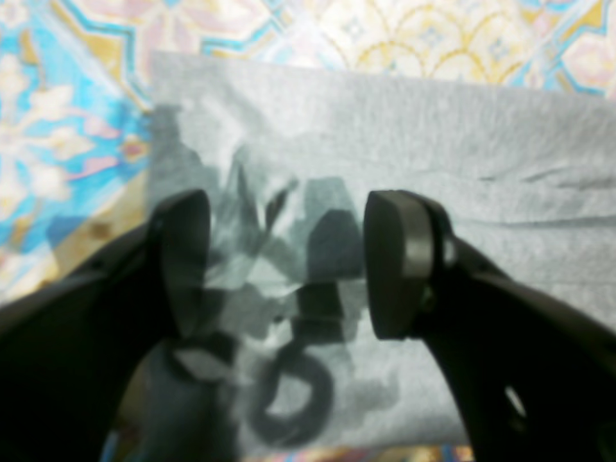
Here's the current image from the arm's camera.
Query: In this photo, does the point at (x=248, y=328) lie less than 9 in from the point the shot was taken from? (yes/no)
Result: Yes
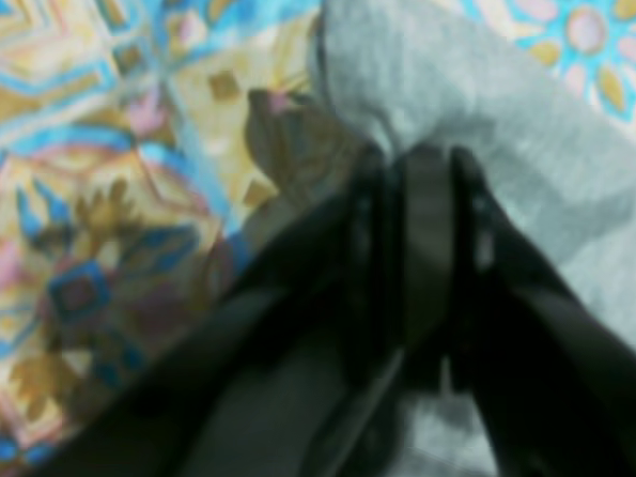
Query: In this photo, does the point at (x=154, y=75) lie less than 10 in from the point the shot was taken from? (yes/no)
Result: Yes
